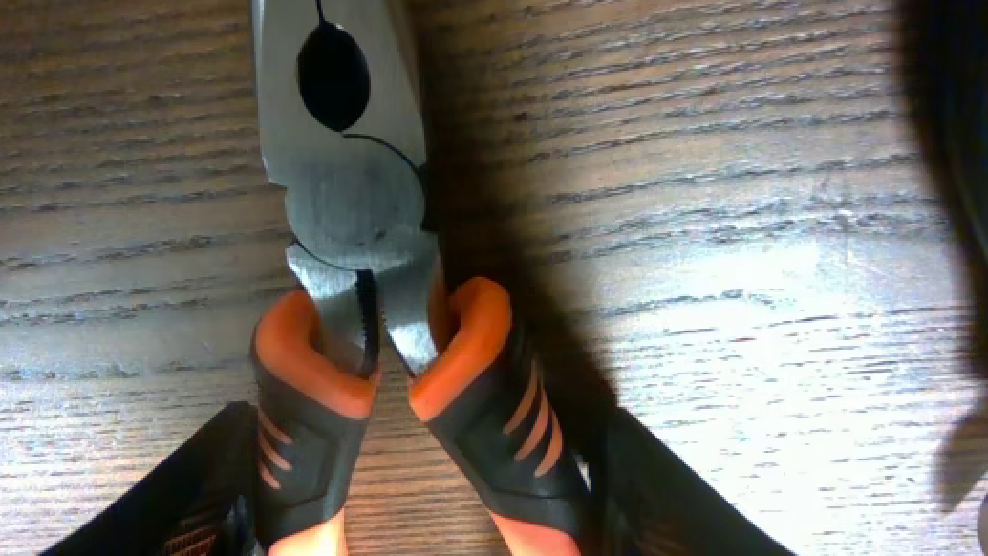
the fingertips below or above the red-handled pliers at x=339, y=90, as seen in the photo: Below.
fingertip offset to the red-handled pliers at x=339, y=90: Left: 1.0 cm, up: 5.4 cm, back: 0.1 cm.
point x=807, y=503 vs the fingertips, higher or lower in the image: Lower.
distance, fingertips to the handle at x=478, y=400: 2.2 cm.
